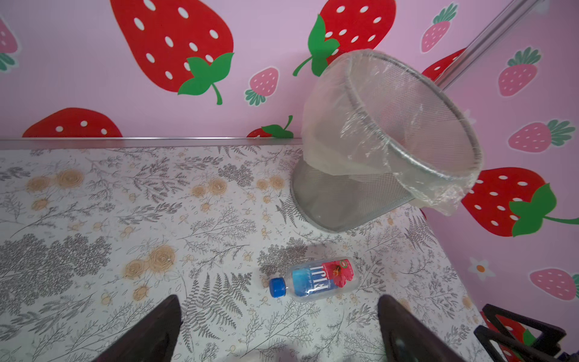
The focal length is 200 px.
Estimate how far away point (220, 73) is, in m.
0.406
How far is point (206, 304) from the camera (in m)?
0.350
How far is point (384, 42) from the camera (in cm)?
46.3
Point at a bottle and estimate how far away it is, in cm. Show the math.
Pixel: (316, 279)
Edge pixels: (269, 289), (357, 271)
Span in pixels = √((357 - 269)² + (289 - 271)²) = 90 px
Actual span ≈ 17.3 cm
Depth = focal length · actual span / span in pixels = 200 · 17.3 / 90 = 38.4 cm
